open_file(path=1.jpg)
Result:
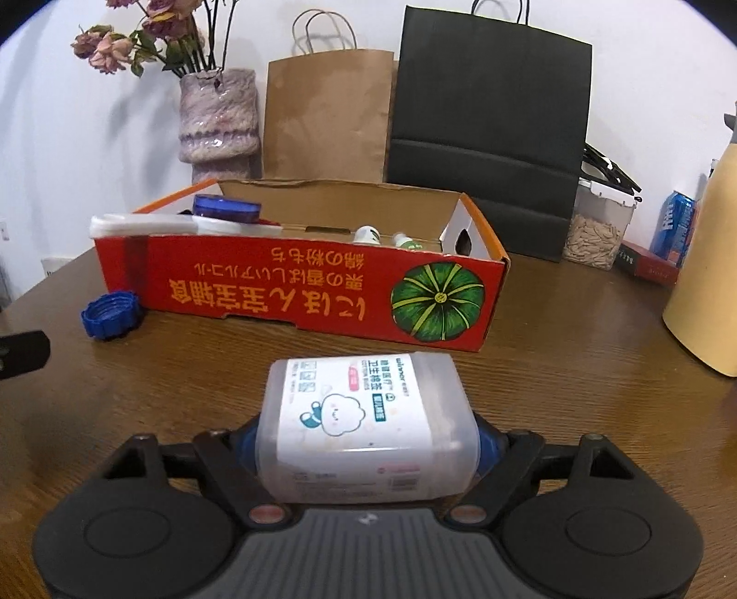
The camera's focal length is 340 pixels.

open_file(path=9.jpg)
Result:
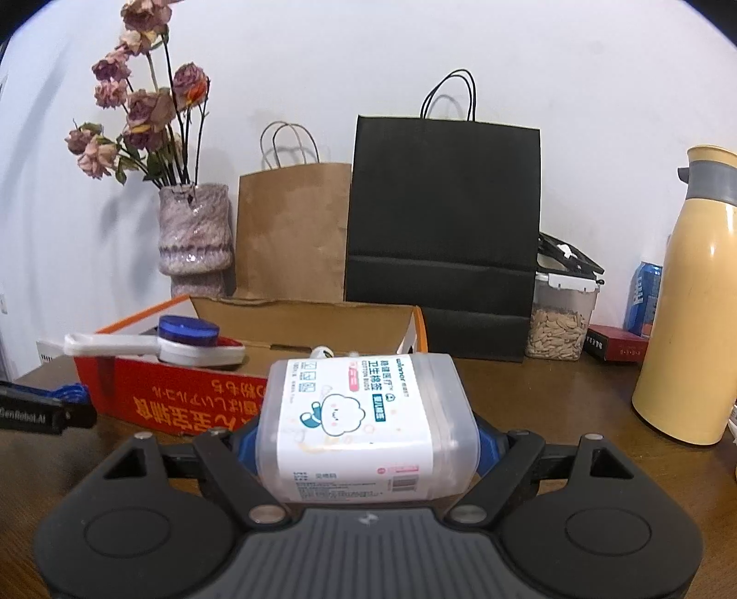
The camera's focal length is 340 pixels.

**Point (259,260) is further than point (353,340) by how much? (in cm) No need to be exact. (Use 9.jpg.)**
8 centimeters

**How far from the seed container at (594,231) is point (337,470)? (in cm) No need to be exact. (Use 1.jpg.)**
48 centimeters

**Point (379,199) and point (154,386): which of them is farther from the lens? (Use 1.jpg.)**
point (379,199)

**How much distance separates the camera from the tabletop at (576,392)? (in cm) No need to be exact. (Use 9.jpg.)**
35 centimeters

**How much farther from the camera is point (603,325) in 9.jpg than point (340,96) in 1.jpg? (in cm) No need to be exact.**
12 centimeters

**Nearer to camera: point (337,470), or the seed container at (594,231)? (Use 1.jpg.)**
point (337,470)

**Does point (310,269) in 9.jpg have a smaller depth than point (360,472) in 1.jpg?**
no

